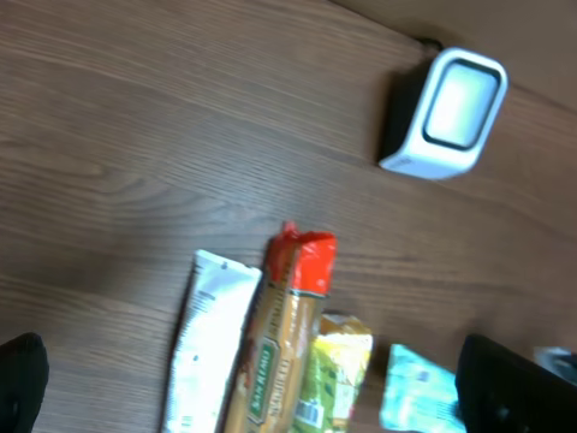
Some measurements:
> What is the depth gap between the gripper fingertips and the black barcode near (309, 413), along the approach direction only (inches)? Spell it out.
eight inches
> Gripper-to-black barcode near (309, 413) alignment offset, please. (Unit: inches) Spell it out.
right: three inches and down: eleven inches
